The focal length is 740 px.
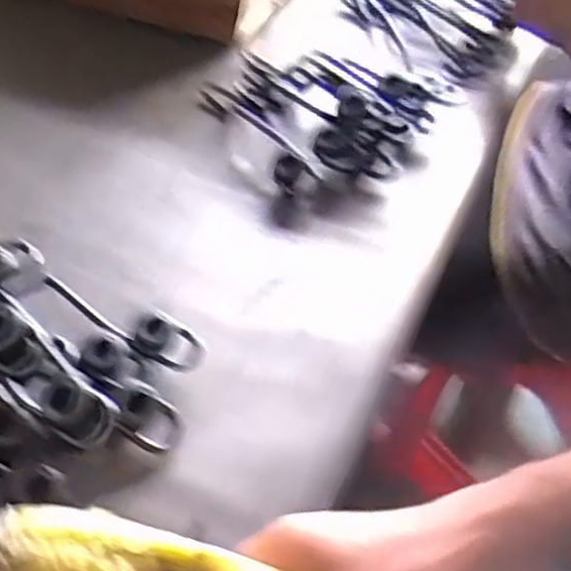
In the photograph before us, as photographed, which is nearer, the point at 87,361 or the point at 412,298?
the point at 87,361

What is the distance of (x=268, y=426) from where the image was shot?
1.606ft

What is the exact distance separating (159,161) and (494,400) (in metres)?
0.946

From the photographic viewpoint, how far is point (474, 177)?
0.743 m

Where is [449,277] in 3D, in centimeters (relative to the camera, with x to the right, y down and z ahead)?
(19.4, -0.7, 92.8)

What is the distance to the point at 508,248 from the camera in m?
0.898

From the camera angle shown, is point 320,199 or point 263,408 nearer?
point 263,408

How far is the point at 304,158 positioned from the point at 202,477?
326 millimetres

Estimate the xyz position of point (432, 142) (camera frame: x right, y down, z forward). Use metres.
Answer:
(0.136, -0.133, 0.737)

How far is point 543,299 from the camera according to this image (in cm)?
87.5

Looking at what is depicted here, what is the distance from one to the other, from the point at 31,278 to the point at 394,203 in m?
0.336

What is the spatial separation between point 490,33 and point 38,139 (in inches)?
22.45

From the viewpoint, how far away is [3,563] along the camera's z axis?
0.303 m

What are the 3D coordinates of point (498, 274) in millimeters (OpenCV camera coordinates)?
(243, -10, 893)

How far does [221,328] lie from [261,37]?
18.99 inches

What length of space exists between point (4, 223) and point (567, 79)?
2.864 feet

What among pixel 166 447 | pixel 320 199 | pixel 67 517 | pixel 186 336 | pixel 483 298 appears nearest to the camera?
pixel 67 517

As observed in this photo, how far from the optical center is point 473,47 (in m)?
0.918

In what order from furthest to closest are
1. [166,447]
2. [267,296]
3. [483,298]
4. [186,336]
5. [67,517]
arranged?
[483,298] > [267,296] > [186,336] > [166,447] > [67,517]

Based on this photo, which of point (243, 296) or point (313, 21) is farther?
point (313, 21)

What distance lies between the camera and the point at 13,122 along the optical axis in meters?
0.687

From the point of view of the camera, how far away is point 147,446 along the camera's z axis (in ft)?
1.482

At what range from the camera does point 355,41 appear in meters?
0.945
